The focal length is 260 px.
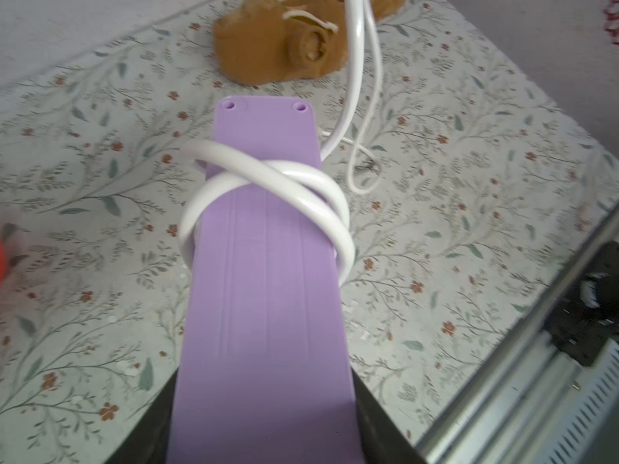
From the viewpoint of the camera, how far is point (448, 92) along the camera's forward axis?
1.622ft

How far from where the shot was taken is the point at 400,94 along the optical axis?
0.469m

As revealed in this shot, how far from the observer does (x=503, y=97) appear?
20.43 inches

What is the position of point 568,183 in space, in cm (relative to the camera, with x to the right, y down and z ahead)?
(41.7, -7.5, 49.6)

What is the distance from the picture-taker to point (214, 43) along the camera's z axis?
353mm

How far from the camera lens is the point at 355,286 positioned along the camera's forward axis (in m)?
0.362

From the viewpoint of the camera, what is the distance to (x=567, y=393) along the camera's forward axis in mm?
397

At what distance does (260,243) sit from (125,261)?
30.2cm

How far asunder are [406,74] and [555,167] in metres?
0.284

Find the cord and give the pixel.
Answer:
[266, 176]

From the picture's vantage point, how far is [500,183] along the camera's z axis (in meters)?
0.464

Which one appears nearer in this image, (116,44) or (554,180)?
(116,44)

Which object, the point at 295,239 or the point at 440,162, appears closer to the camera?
the point at 295,239

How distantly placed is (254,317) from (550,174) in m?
0.591

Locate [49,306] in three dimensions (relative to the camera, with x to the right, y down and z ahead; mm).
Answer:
(-306, 83, 264)

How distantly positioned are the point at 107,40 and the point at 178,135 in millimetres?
218

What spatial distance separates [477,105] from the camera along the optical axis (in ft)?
1.641

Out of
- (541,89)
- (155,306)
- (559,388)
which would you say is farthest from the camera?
(541,89)
